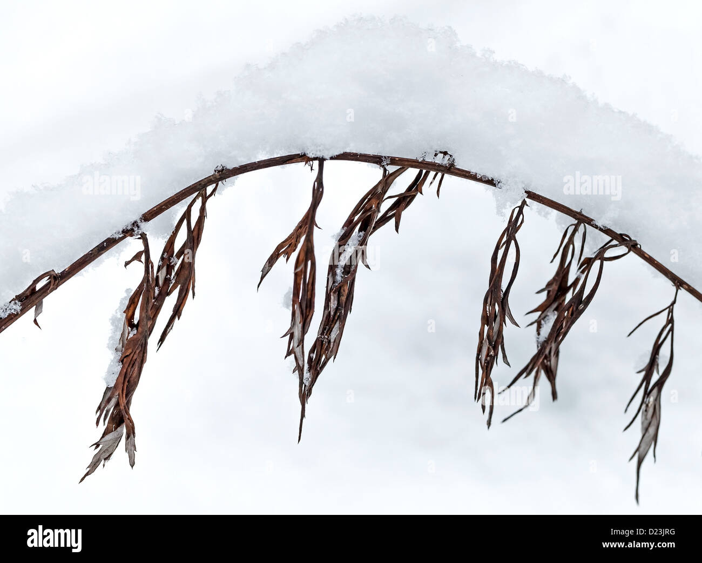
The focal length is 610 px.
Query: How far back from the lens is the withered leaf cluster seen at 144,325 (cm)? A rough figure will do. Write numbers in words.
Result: seventeen centimetres
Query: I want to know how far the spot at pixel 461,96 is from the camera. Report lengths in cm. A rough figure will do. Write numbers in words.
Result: seventeen centimetres
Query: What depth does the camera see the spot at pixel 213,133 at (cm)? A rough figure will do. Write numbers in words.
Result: seventeen centimetres
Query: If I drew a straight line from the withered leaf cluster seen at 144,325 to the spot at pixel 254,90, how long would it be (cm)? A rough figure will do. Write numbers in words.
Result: seven centimetres
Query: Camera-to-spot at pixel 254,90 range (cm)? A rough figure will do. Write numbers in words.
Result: seventeen centimetres
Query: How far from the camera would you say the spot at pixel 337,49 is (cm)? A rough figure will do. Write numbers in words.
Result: seventeen centimetres
